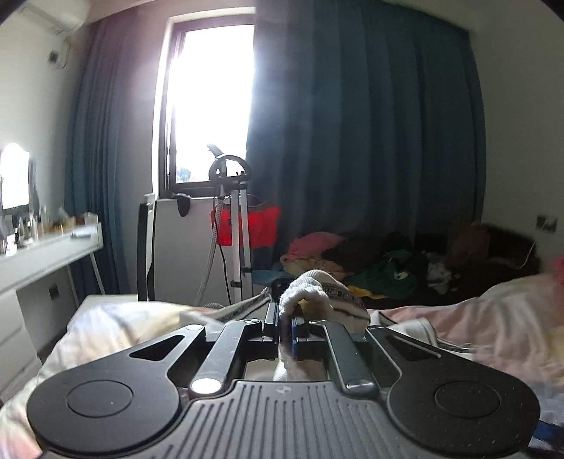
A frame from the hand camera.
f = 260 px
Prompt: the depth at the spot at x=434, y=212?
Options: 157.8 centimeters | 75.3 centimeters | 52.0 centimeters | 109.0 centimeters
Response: 157.8 centimeters

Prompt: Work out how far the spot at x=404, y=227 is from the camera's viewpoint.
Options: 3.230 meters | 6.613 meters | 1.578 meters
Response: 1.578 meters

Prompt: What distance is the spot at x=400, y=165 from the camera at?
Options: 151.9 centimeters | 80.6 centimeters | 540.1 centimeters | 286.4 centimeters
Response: 151.9 centimeters

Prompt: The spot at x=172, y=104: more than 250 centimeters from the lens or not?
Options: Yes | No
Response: No

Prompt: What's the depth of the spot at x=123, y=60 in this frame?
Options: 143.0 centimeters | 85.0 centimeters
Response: 143.0 centimeters

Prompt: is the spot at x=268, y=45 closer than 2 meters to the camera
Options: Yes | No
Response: Yes

